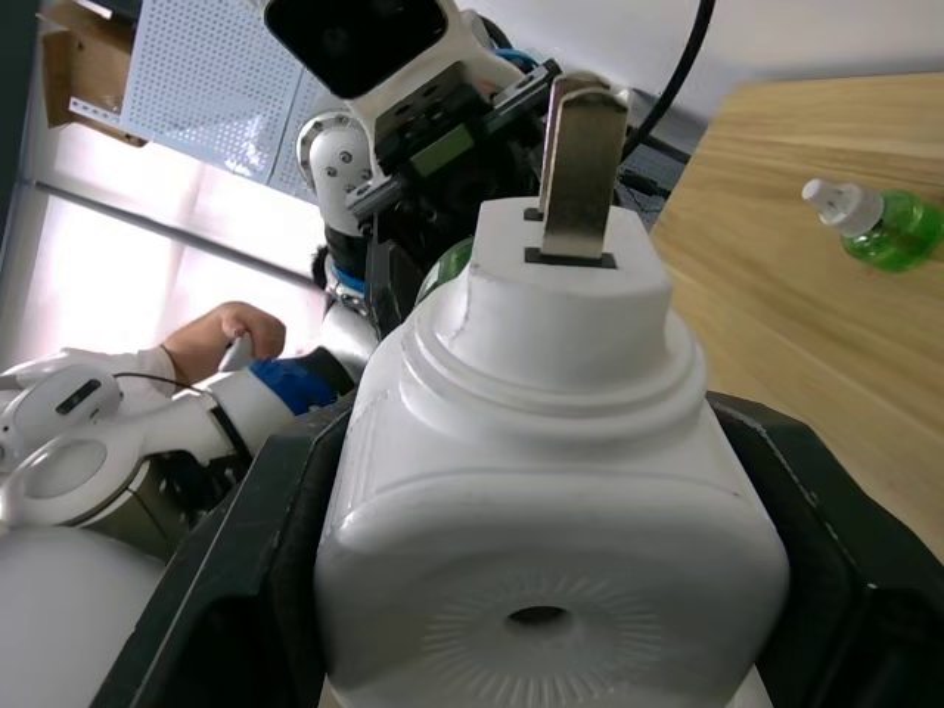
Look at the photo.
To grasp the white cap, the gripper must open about 1.0 in.
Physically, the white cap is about 1.8 in in length.
